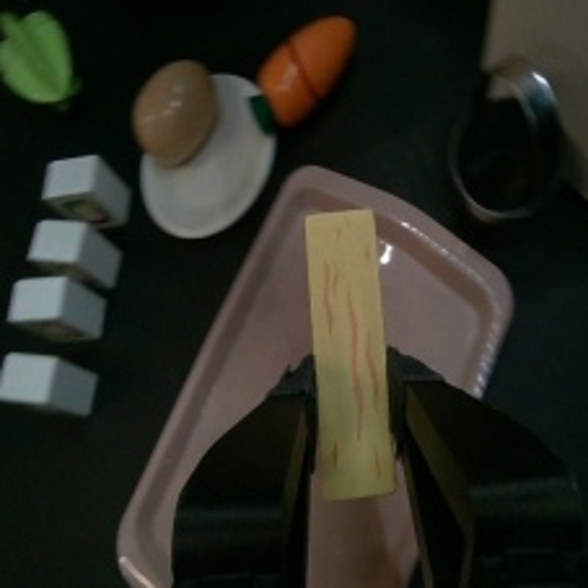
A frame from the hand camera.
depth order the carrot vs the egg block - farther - The carrot
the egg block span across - 0.9 inches
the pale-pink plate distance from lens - 9.2 inches
